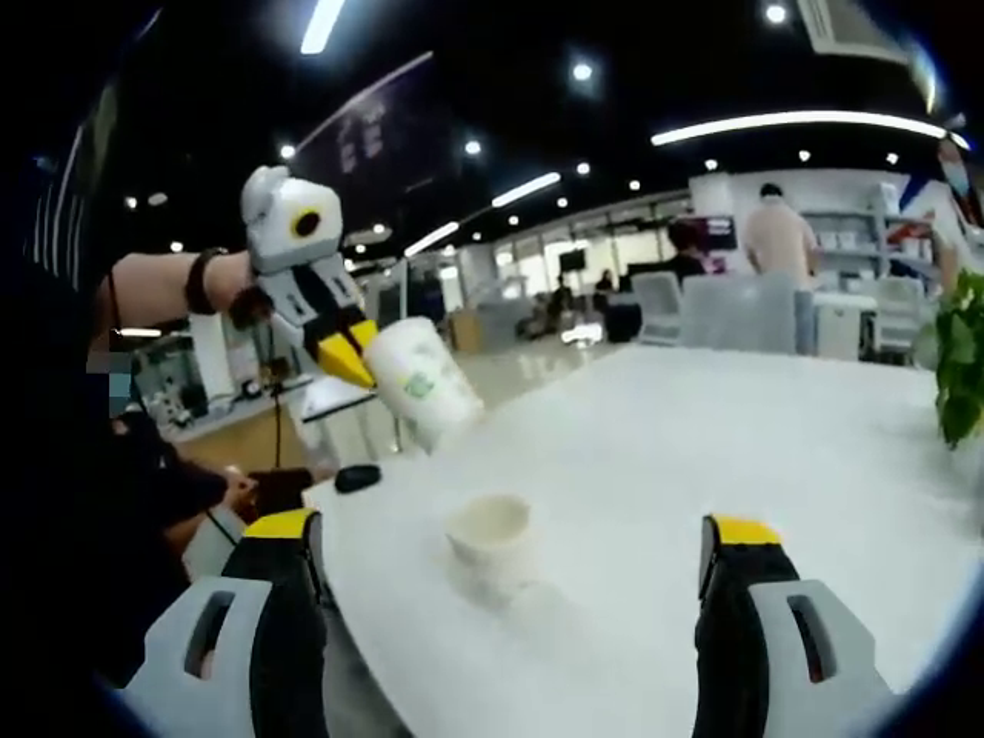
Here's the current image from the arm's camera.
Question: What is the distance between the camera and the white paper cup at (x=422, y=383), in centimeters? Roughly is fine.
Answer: That's 21 centimeters.

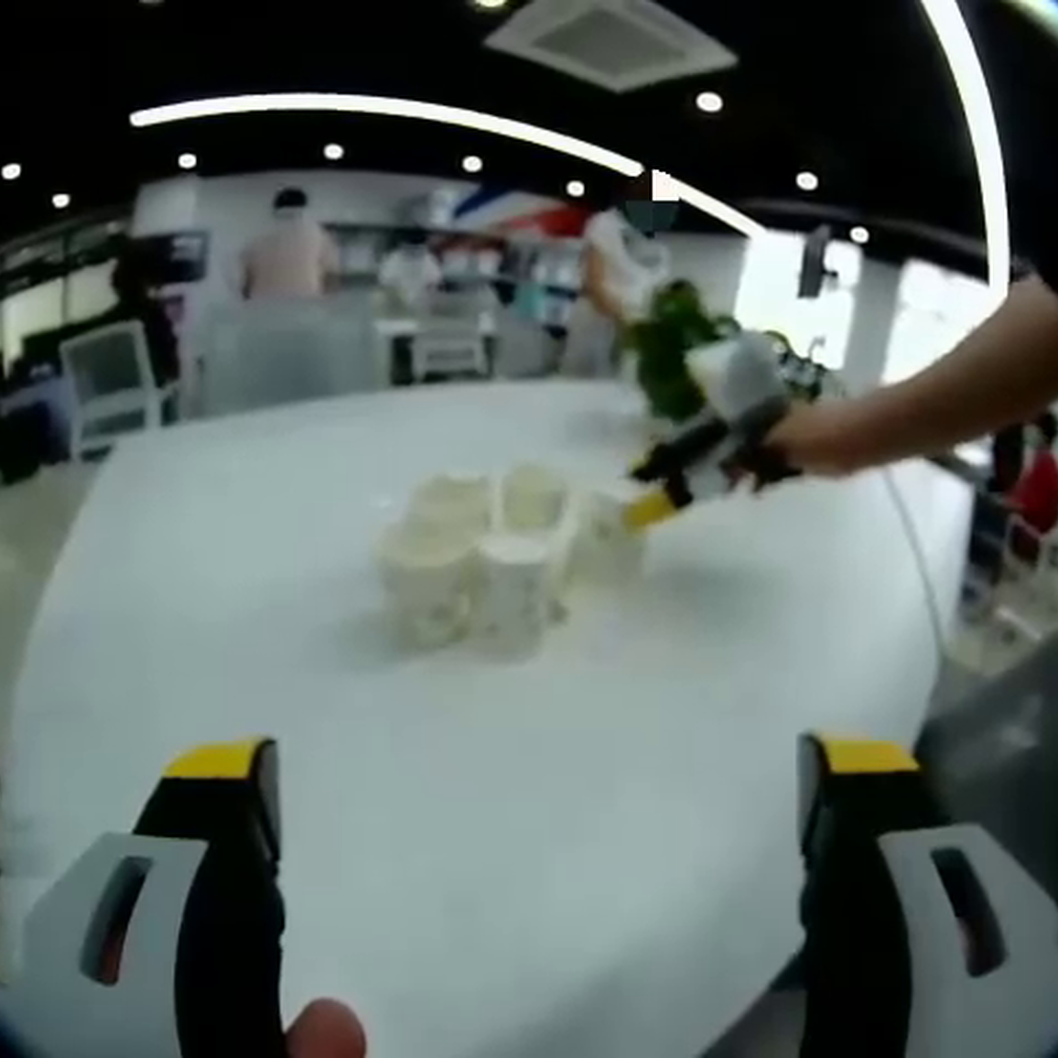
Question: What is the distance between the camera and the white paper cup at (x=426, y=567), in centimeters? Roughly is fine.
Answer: That's 32 centimeters.

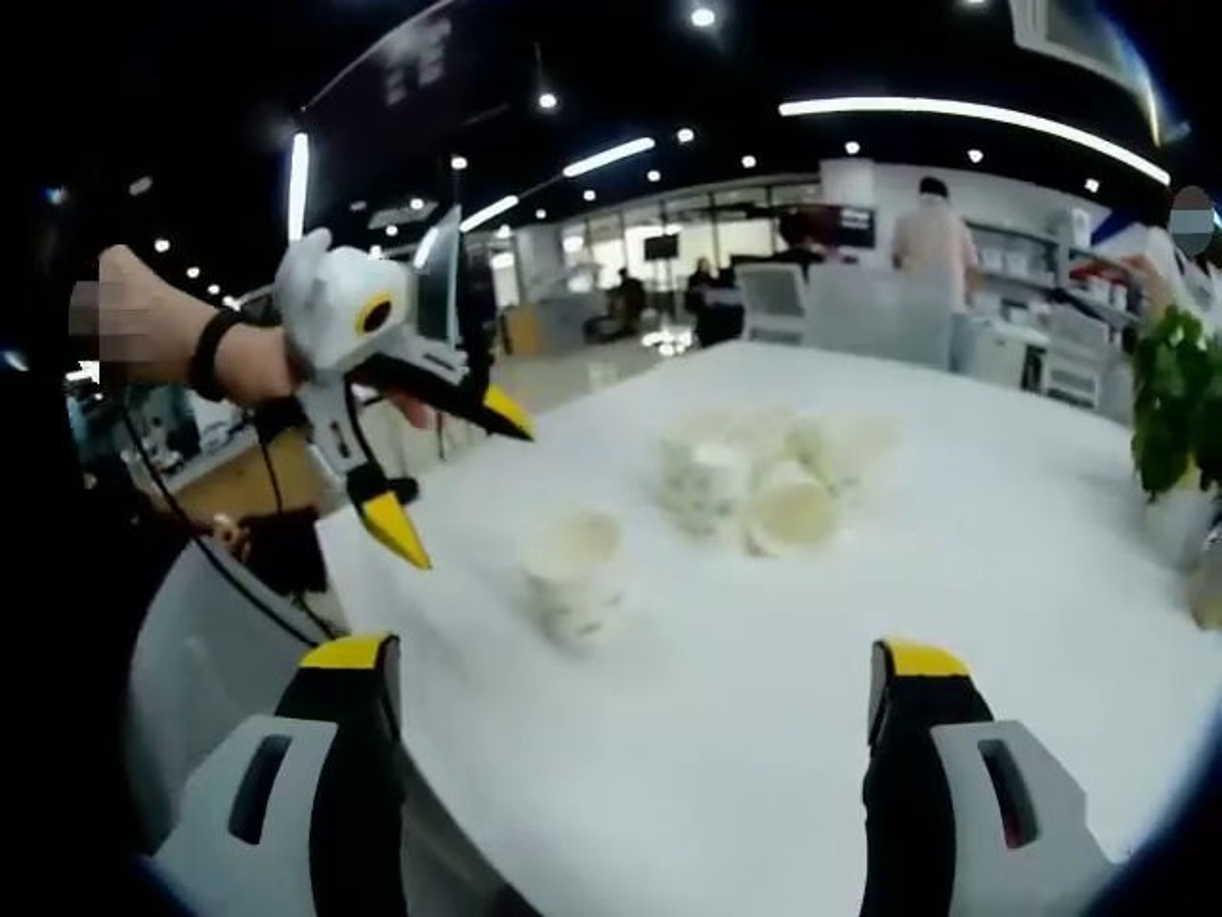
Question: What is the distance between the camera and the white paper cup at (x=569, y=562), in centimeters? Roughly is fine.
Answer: That's 24 centimeters.

